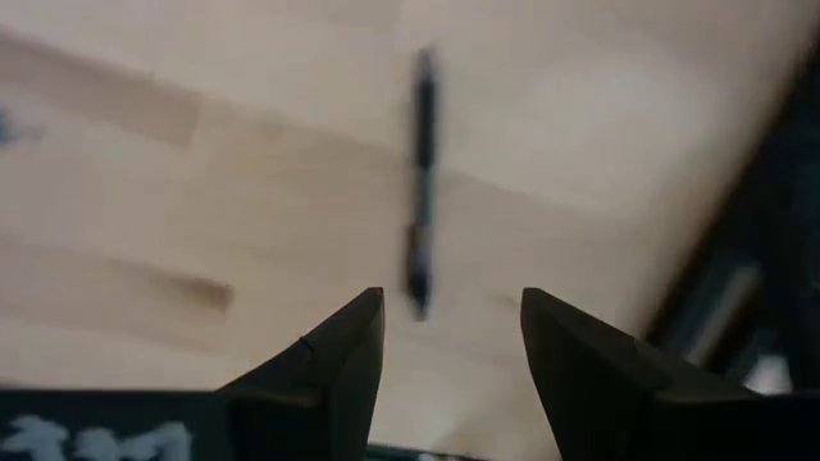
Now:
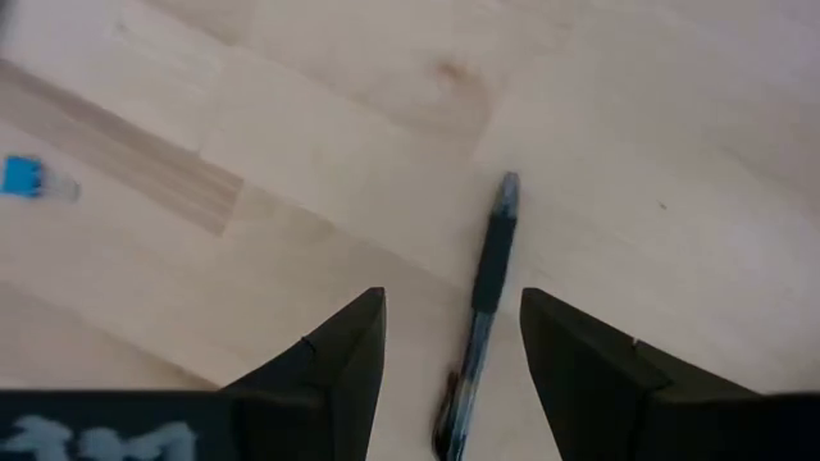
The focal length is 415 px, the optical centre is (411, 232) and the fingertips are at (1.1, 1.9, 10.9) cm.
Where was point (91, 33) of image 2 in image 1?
out of view
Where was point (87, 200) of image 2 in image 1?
[57, 140]
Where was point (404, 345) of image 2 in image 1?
[365, 213]
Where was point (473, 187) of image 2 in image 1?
[397, 66]
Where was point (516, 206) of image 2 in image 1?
[436, 76]
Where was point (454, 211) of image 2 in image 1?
[385, 90]
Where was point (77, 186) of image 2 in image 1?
[39, 128]
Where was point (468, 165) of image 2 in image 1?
[390, 48]
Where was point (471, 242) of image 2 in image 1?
[404, 113]
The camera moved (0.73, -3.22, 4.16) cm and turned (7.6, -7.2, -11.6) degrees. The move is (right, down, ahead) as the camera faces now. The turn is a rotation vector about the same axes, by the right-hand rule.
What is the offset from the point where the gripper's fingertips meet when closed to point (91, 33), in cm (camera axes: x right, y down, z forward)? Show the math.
Same point in image 1: out of view, so can't triangulate
Depth ~ 15.7 cm
Right of the camera ~ -12.3 cm
Down from the camera ~ -7.6 cm
Offset = (right, down, depth) - fingertips = (-12.3, -7.6, 15.7) - (1.1, 1.9, 10.9) = (-13.4, -9.5, 4.8) cm
Between the fingers? no
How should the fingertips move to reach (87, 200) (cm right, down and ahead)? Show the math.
Same point in image 1: (57, 140)
Lens distortion: small
With the camera's turn undone = (57, 140) rotated by (-7.6, 7.2, 11.6) degrees = (164, 145)
Parallax in x = 164 - 87 = 77 px
Pixels from centre = 164 - 411 = -247 px
Depth = (focal length * move right - pixels from centre * move ahead) / parallax = (415 * 0.73 - (-247) * 4.16) / 77 = (302.95 - (-1027.52)) / 77 = 1330.47 / 77 = 17.3 cm
Right of the camera ~ -13.7 cm
Down from the camera ~ -1.4 cm
Offset = (right, down, depth) - fingertips = (-13.7, -1.4, 17.3) - (1.1, 1.9, 10.9) = (-14.8, -3.3, 6.4) cm
Between the fingers? no
